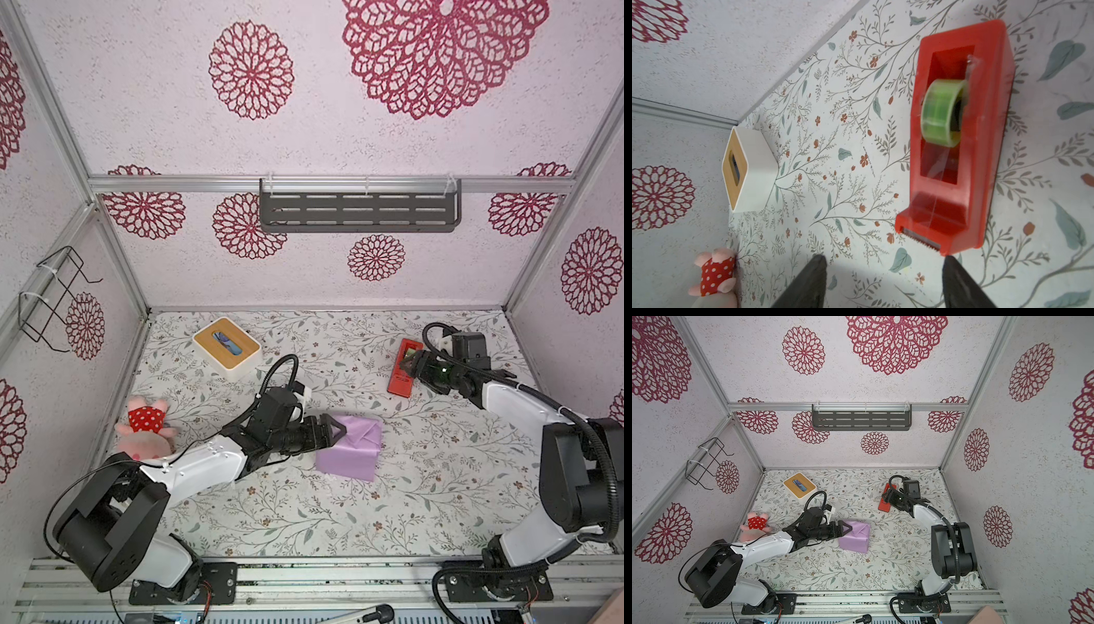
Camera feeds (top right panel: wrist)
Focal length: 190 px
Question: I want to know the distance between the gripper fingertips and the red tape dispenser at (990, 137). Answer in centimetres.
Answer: Roughly 10.4cm.

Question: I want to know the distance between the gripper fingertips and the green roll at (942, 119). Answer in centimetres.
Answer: Roughly 8.7cm.

